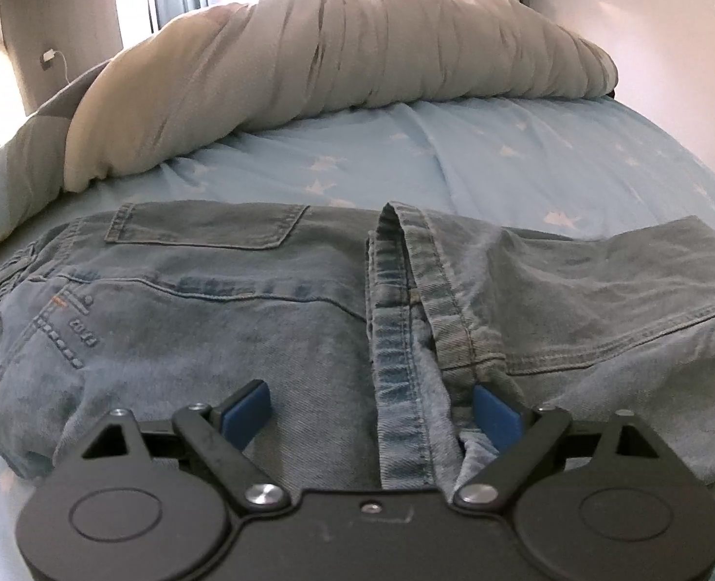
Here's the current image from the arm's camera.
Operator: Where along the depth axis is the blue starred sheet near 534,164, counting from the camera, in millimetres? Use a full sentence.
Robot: The blue starred sheet near 534,164 is at a depth of 338mm.
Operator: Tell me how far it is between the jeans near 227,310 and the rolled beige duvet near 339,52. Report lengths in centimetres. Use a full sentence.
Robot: Going straight from the jeans near 227,310 to the rolled beige duvet near 339,52 covers 37.0cm.
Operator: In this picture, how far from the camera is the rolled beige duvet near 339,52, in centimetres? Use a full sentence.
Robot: From the viewpoint of this photo, the rolled beige duvet near 339,52 is 38.3cm away.
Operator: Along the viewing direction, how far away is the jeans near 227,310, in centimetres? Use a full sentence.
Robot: The jeans near 227,310 appears at a camera distance of 18.5cm.
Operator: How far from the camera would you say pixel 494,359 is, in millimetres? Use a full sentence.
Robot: Pixel 494,359 has a depth from the camera of 137mm.
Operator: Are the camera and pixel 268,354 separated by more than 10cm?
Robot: Yes.
